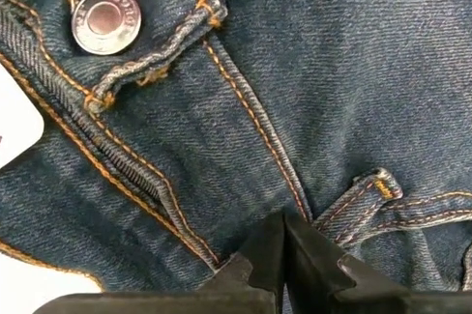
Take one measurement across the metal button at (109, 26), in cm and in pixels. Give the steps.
Physical size: about 1.8 cm
Opposite edges: (72, 26), (139, 26)
Size in pixels = 139 - 72 = 67 px
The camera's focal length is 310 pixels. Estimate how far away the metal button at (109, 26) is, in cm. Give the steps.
Distance from the camera = focal length * physical size / size in pixels = 310 * 1.8 / 67 = 8.3 cm
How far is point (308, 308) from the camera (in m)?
0.07
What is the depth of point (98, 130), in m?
0.09
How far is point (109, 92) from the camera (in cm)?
8.9
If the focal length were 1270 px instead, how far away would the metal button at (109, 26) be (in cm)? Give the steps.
Distance from the camera = focal length * physical size / size in pixels = 1270 * 1.8 / 67 = 34.1 cm
